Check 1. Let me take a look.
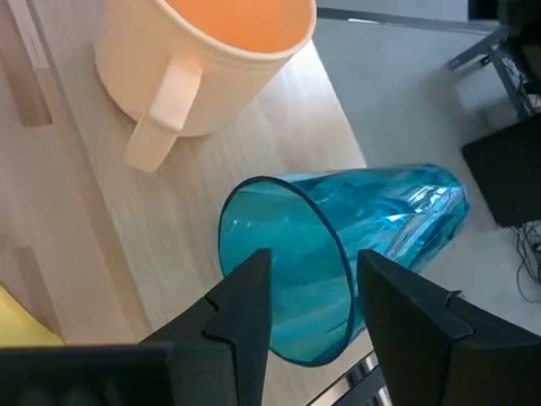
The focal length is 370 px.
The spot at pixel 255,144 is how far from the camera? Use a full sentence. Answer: Along the camera's viewing axis, the spot at pixel 255,144 is 24.3 cm out.
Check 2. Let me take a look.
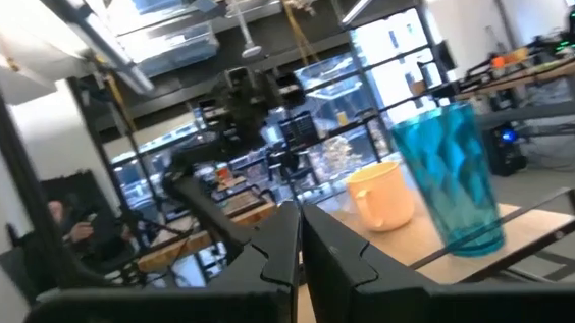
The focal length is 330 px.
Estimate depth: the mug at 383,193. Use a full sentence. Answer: The scene depth at the mug at 383,193 is 48.7 cm.
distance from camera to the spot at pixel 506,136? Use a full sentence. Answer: Judging by eye, the spot at pixel 506,136 is 327.0 cm from the camera.
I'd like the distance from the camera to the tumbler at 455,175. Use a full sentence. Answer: The image puts the tumbler at 455,175 at a depth of 34.2 cm.
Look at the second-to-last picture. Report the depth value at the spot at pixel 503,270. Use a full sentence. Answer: The camera is separated from the spot at pixel 503,270 by 211.1 cm.
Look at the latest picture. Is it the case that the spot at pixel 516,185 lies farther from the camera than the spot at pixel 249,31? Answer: no
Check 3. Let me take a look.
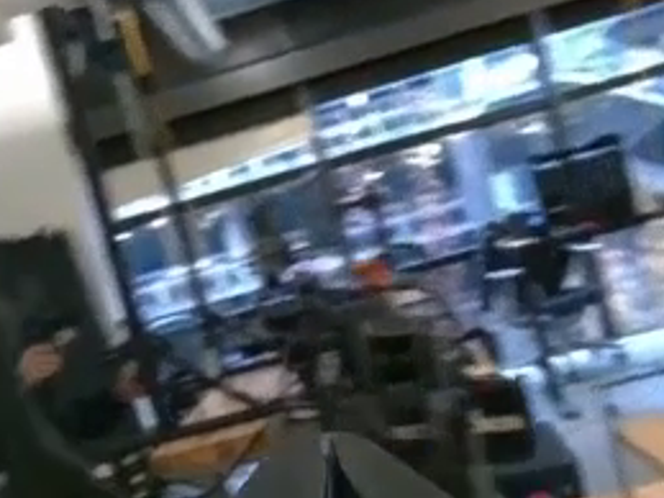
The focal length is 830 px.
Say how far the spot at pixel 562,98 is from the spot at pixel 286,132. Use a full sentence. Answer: The spot at pixel 286,132 lies at a distance from the spot at pixel 562,98 of about 142.0 cm.
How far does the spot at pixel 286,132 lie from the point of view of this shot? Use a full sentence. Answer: From the lens, the spot at pixel 286,132 is about 451.3 cm away.
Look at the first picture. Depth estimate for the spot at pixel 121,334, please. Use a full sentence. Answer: The distance between the lens and the spot at pixel 121,334 is 30.5 cm.
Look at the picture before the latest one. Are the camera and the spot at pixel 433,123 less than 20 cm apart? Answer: no
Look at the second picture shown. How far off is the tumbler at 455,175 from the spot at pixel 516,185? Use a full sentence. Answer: The distance of the spot at pixel 516,185 from the tumbler at 455,175 is about 305.7 cm.
